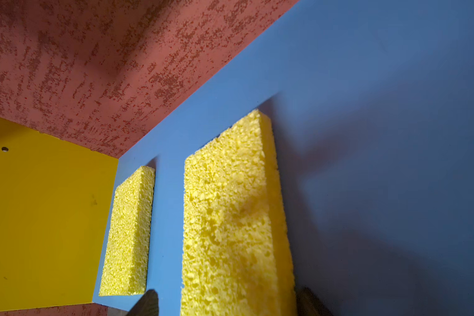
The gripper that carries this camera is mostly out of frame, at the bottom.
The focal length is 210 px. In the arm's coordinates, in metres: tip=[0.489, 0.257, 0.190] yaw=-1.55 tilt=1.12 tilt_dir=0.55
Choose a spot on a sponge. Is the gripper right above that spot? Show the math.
Sponge: at (237, 296)
Going straight down, the gripper lands at: (235, 300)
Offset right in the image ≈ 0.001 m
Offset up in the image ≈ 0.001 m
Image right, in the arm's axes = (cos(yaw), sin(yaw)) = (cos(-1.55), sin(-1.55)) = (0.021, -1.000)
Image up, in the arm's axes = (-sin(yaw), cos(yaw)) = (1.000, 0.021)
Move = offset right × image right + offset up × image up = 0.001 × (0.021, -1.000) + 0.001 × (1.000, 0.021) = (0.001, -0.001) m
New position = tip + move = (0.489, 0.257) + (0.001, -0.001) = (0.490, 0.256) m
Distance to move = √(0.001² + (-0.001)²) = 0.001 m
Lined up (within 0.02 m)? 0.001 < 0.02, so yes
